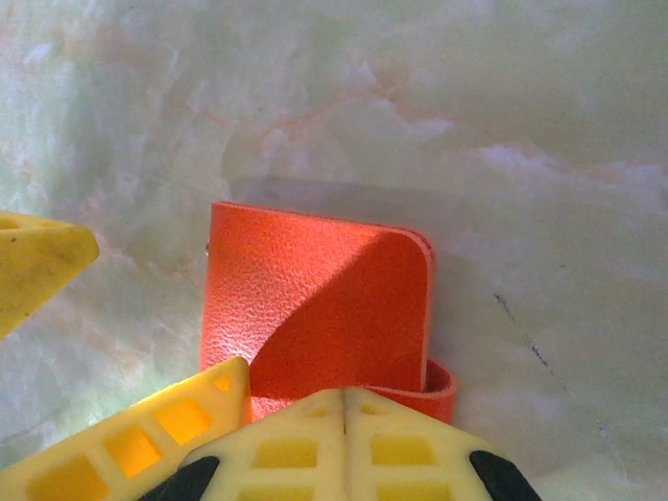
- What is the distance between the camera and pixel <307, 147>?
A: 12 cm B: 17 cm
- A
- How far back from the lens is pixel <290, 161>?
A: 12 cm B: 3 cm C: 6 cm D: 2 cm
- A
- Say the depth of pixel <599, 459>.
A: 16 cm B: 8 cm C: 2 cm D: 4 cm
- B
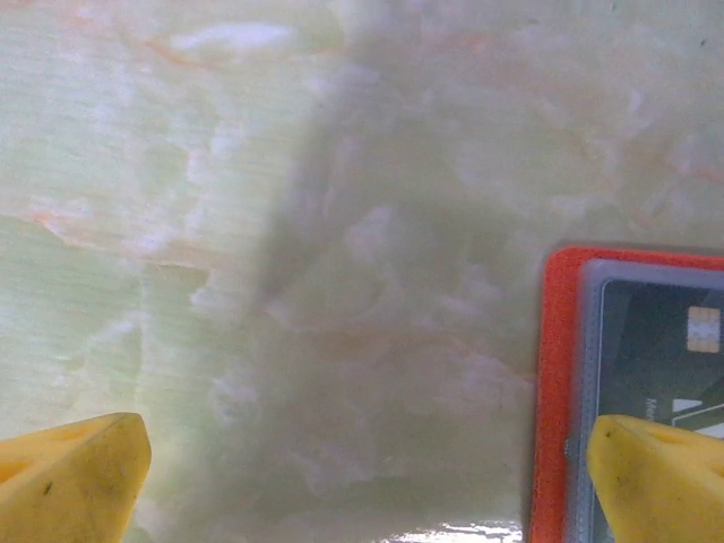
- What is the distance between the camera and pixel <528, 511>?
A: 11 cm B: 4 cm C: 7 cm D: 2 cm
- A
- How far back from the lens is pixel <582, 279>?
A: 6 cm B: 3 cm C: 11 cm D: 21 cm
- C
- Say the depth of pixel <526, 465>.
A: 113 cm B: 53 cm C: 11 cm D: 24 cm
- C
